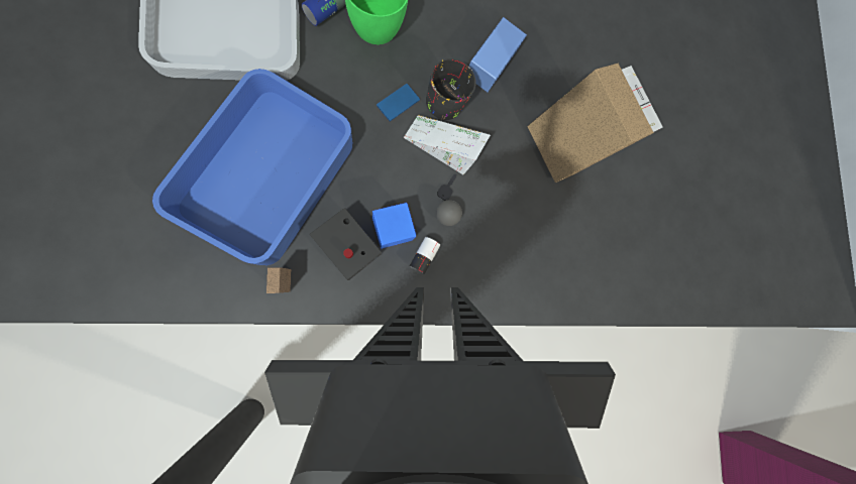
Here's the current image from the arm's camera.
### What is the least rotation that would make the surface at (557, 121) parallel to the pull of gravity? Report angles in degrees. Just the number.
12

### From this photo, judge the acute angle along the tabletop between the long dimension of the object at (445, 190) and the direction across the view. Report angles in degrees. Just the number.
59

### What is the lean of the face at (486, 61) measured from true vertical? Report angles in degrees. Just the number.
90

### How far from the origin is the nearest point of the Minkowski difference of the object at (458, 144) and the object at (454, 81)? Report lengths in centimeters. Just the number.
1.3

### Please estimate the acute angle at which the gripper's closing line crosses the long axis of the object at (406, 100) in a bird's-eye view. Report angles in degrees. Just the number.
40

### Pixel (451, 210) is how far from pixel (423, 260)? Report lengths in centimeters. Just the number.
8.5

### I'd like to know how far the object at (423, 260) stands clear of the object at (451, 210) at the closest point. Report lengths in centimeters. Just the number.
2.9

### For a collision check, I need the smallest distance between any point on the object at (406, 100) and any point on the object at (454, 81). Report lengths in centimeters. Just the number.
1.0

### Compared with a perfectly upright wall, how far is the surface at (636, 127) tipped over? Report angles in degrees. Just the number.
78

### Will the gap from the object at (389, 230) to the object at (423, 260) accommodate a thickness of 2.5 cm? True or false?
False

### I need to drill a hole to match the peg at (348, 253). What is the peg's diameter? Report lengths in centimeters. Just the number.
1.2

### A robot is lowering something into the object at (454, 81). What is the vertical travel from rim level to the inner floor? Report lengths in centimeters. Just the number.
5.6

